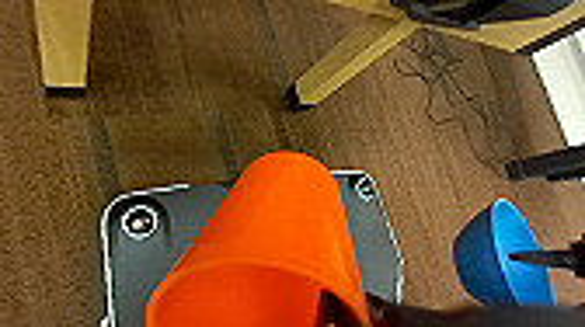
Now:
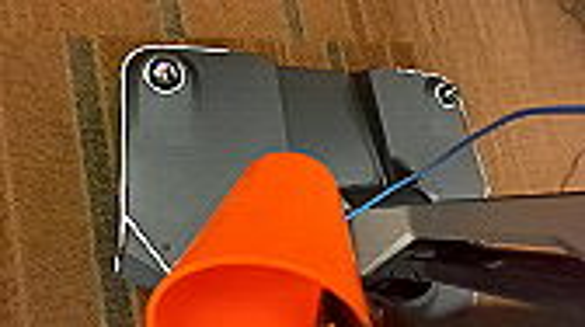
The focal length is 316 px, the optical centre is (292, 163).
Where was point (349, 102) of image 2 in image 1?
hidden
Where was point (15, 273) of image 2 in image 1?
out of view
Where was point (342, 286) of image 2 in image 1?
on the gripper
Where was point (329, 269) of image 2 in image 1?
on the gripper
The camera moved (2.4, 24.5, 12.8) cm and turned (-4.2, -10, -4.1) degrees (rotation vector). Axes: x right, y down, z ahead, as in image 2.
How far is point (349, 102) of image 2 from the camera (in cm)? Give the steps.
Same point in image 1: hidden, so can't triangulate
Depth by eye ≈ 58.5 cm
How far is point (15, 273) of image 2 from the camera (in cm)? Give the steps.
Same point in image 1: out of view, so can't triangulate
Depth by eye ≈ 56.7 cm
